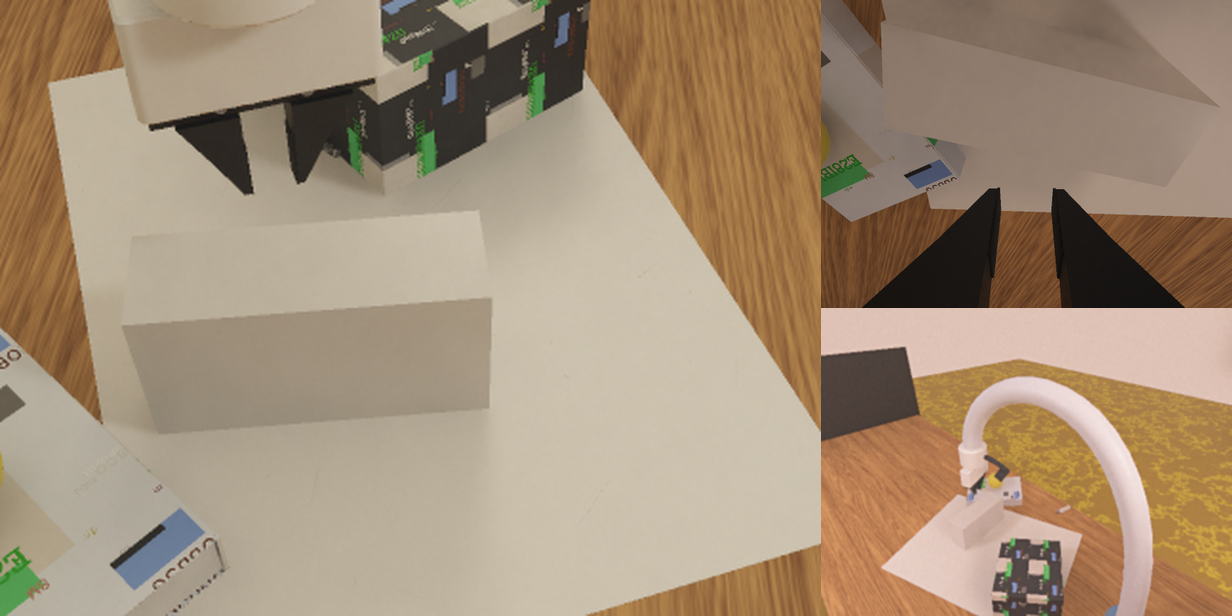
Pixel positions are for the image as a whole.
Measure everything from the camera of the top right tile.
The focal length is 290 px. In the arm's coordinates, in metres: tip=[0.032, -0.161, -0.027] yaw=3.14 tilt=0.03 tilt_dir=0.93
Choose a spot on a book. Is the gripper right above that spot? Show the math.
Book: pixel (855, 115)
Going straight down, the gripper lands at: (1028, 120)
Offset right in the picture ≈ -0.131 m
Offset up in the picture ≈ -0.031 m
Picture right, in the arm's axes = (cos(yaw), sin(yaw)) = (cos(3.14), sin(3.14)) = (-1.000, 0.002)
Picture up, in the arm's axes = (-sin(yaw), cos(yaw)) = (-0.002, -1.000)
Move = offset right * picture right + offset up * picture up = -0.131 * (-1.000, 0.002) + (-0.031) * (-0.002, -1.000) = (0.131, 0.031) m
Target = tip + move = (0.032, -0.161) + (0.131, 0.031) = (0.163, -0.130) m
Length of the move = sqrt(0.131^2 + 0.031^2) = 0.135 m
Lined up (within 0.02 m)? 0.135 >= 0.02, so no
